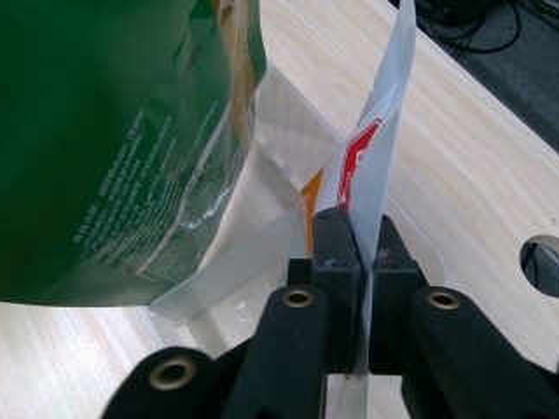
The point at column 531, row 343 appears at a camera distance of 0.252m.
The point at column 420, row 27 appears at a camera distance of 1.281m.
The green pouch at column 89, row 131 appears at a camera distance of 0.085m.
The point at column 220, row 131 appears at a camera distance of 0.168m.
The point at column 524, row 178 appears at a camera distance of 0.303m.
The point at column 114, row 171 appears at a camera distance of 0.100m.
